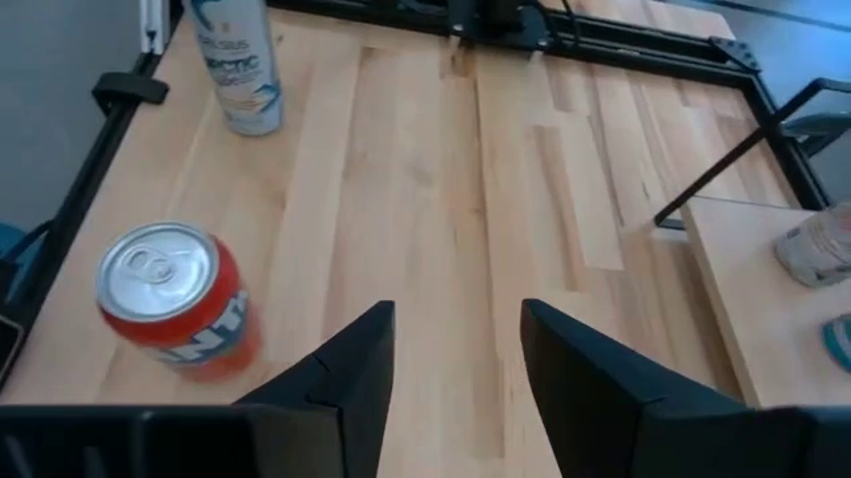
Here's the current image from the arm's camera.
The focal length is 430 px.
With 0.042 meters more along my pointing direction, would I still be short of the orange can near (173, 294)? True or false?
true
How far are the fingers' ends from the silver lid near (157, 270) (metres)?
0.171 meters
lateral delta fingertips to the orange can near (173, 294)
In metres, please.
left by 0.130 meters
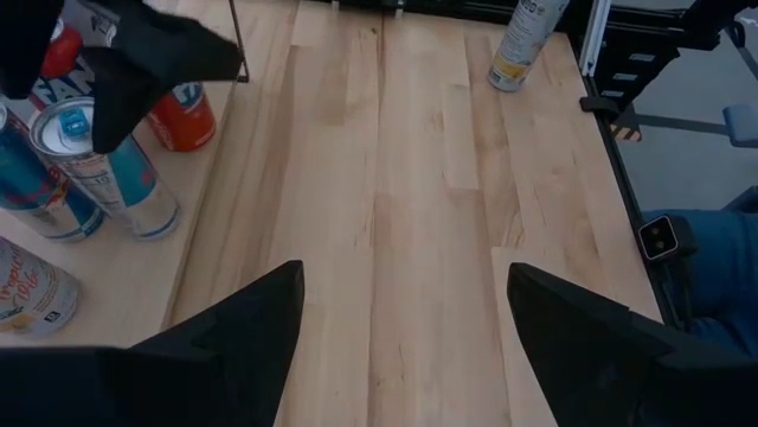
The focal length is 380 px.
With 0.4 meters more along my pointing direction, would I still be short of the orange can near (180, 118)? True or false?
false
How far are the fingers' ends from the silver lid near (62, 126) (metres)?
0.285 meters
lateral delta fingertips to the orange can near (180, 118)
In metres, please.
left by 0.212 meters
